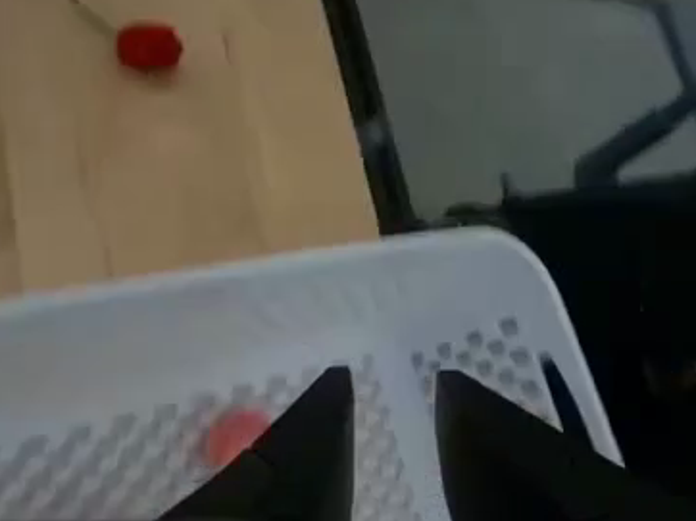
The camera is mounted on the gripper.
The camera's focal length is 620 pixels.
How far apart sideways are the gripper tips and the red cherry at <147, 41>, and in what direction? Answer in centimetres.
9.0 cm to the left, roughly.
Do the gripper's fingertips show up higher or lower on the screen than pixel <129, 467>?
In the image, the gripper's fingertips appear higher than pixel <129, 467>.
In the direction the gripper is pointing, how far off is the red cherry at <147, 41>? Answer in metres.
Still 0.180 m.
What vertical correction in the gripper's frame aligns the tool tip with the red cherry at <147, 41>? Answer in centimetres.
The gripper should go 6.7 cm up.
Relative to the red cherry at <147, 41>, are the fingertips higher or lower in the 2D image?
In the 2D image, the fingertips appear lower than the red cherry at <147, 41>.
